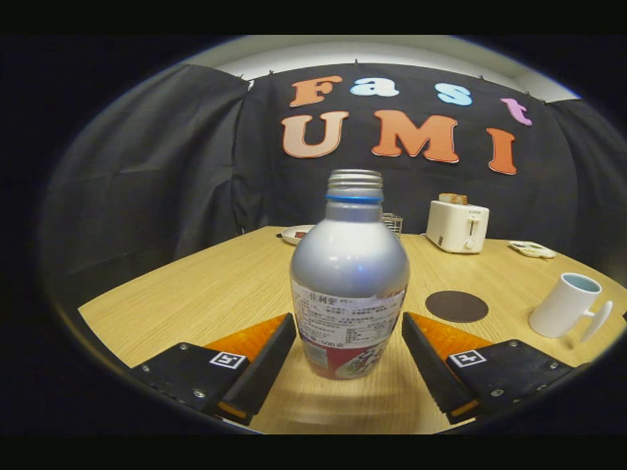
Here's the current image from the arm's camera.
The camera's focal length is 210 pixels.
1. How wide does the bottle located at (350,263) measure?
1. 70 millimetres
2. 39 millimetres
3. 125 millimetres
1
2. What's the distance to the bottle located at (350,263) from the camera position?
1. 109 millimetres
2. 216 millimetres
1
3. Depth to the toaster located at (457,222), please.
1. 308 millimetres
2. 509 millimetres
2
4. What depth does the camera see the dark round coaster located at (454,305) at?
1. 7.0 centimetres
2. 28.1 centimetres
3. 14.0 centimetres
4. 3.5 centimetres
2
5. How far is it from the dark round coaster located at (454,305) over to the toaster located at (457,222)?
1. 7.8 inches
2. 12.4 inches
2
